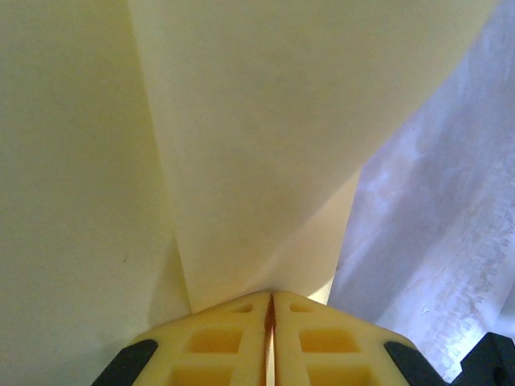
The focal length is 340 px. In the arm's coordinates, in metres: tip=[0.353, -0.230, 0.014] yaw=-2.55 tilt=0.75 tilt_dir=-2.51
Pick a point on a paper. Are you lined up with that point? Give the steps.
Paper: at (256, 122)
Spot straight below the gripper: (266, 304)
Error right in the image ≈ -0.006 m
Error up in the image ≈ 0.054 m
Image right, in the arm's axes = (cos(yaw), sin(yaw)) = (cos(-2.55), sin(-2.55)) = (-0.830, -0.558)
Image up, in the arm's axes = (-sin(yaw), cos(yaw)) = (0.558, -0.830)
Move = error right × image right + error up × image up = -0.006 × (-0.830, -0.558) + 0.054 × (0.558, -0.830) = (0.035, -0.041) m
Goal = tip + move = (0.353, -0.230) + (0.035, -0.041) = (0.388, -0.271) m
Distance to move = √(0.035² + (-0.041)²) = 0.054 m
Lined up (within 0.02 m)? 0.054 ≥ 0.02, so no
